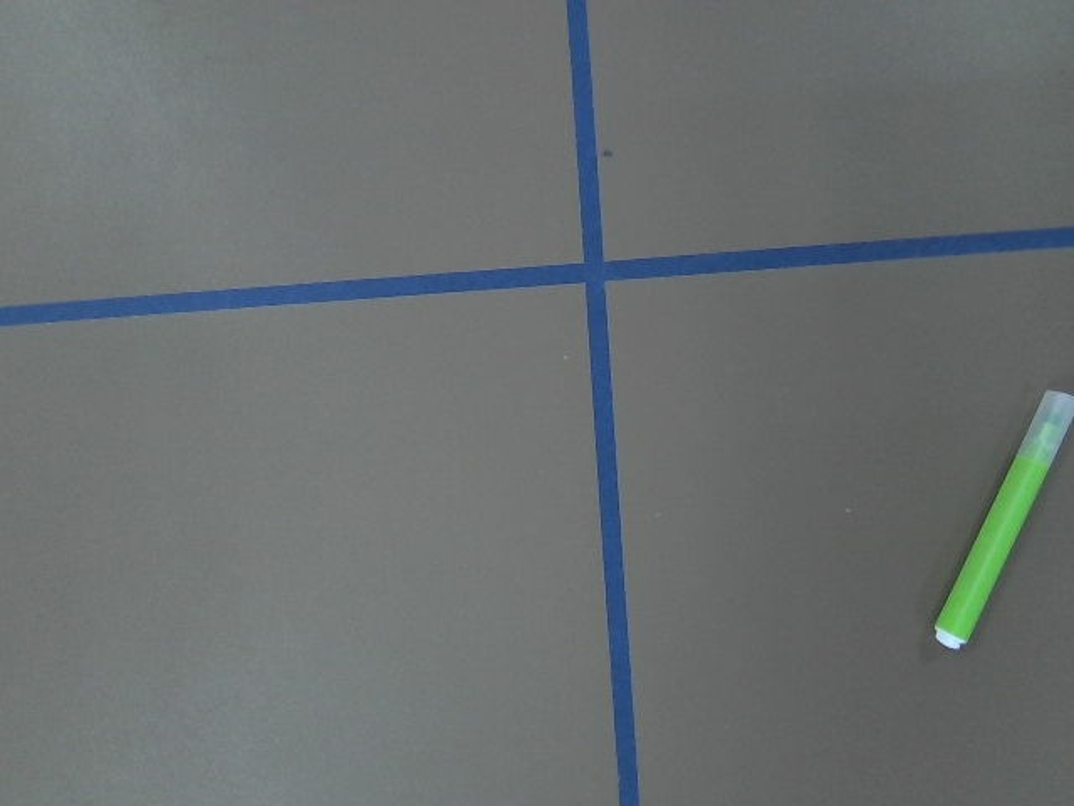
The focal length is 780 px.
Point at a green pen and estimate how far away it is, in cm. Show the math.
Pixel: (1002, 544)
Endpoints: (945, 645), (1065, 394)
Apparent size = sqrt((1065 - 945)**2 + (645 - 394)**2) = 278 px
Real size ~ 13.7 cm
Distance = focal length * real size / apparent size = 780 * 13.7 / 278 = 38.4 cm
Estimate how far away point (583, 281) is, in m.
0.40
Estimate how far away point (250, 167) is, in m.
0.41
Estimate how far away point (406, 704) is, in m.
0.41
